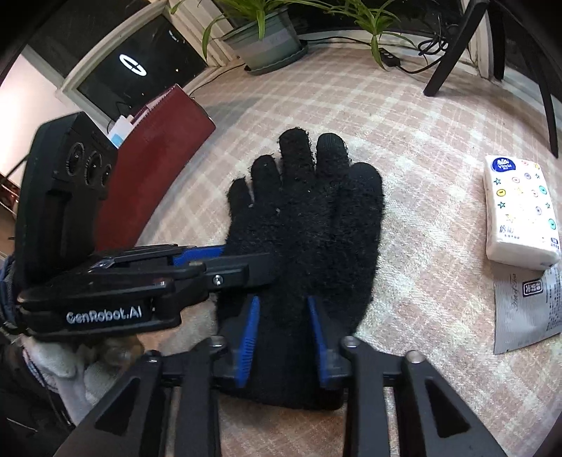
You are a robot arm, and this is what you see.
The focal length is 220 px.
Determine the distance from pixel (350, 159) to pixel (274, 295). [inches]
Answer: ~4.8 inches
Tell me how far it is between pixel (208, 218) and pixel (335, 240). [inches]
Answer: ~5.6 inches
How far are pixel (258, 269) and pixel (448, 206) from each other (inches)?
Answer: ~5.2 inches
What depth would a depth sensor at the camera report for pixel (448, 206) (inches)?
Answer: ~4.5 inches
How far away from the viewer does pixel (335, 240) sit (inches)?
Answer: ~4.6 inches
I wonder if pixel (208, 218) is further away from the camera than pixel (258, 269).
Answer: yep
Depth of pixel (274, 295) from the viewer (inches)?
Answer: ~4.7 inches
